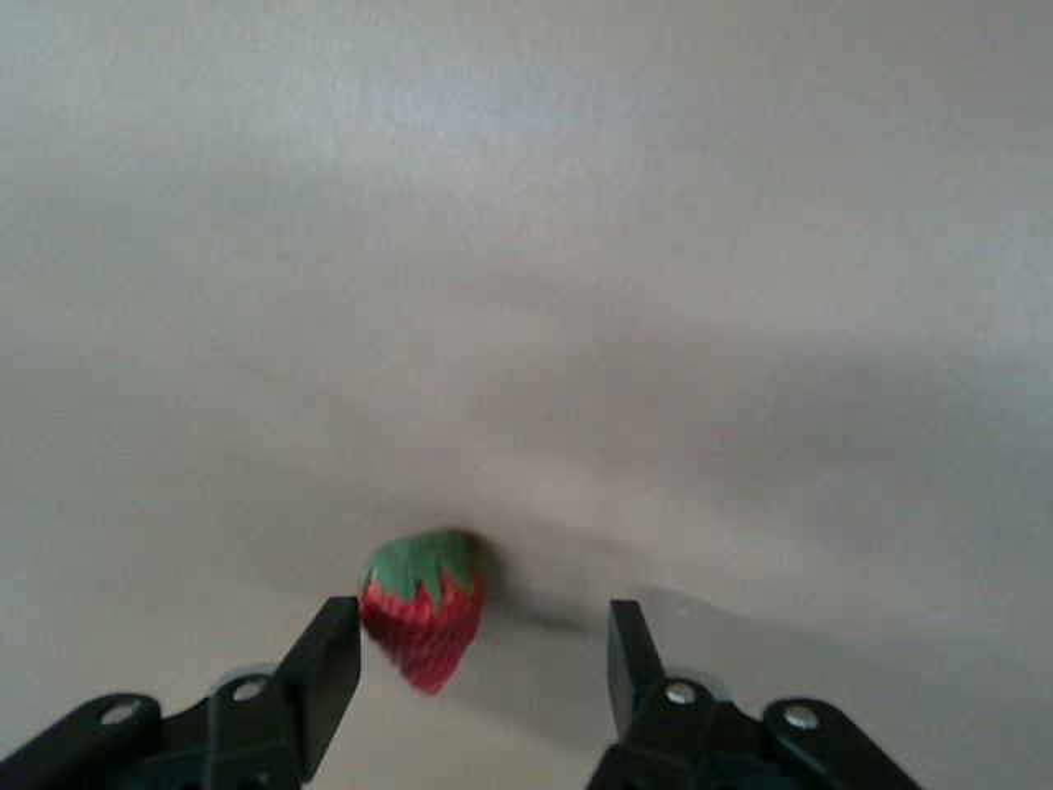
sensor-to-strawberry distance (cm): 14.8
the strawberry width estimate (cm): 2.9
